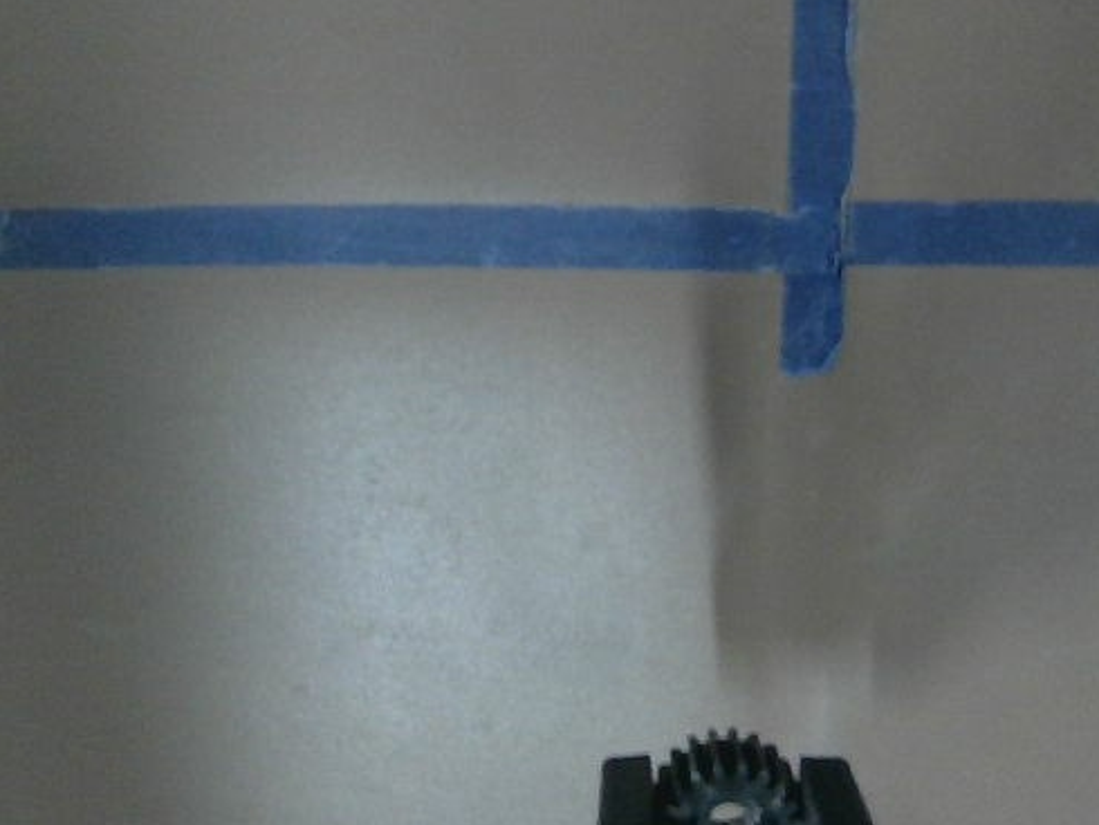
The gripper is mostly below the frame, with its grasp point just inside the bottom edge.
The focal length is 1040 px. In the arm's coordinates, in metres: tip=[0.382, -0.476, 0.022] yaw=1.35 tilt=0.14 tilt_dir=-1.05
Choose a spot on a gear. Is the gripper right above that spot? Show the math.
Gear: at (725, 794)
Going straight down, the gripper lands at: (725, 823)
Offset right in the picture ≈ 0.000 m
Offset up in the picture ≈ 0.008 m
Picture right, in the arm's axes = (cos(yaw), sin(yaw)) = (cos(1.35), sin(1.35)) = (0.219, 0.976)
Picture up, in the arm's axes = (-sin(yaw), cos(yaw)) = (-0.976, 0.219)
Move = offset right × picture right + offset up × picture up = 0.000 × (0.219, 0.976) + 0.008 × (-0.976, 0.219) = (-0.008, 0.002) m
New position = tip + move = (0.382, -0.476) + (-0.008, 0.002) = (0.374, -0.474) m
Length of the move = √((-0.008)² + 0.002²) = 0.008 m
Lined up (within 0.02 m)? 0.008 < 0.02, so yes
